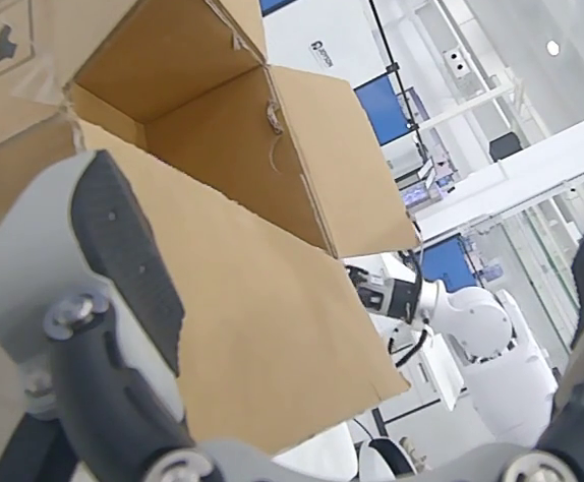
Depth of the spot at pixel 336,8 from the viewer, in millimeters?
3376 mm
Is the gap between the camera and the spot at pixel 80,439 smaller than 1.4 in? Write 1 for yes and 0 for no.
0
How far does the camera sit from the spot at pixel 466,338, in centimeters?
64.9 cm
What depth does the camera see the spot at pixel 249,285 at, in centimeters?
23.3 cm
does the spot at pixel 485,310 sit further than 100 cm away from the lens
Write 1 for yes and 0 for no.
0
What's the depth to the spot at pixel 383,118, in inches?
183.7 in
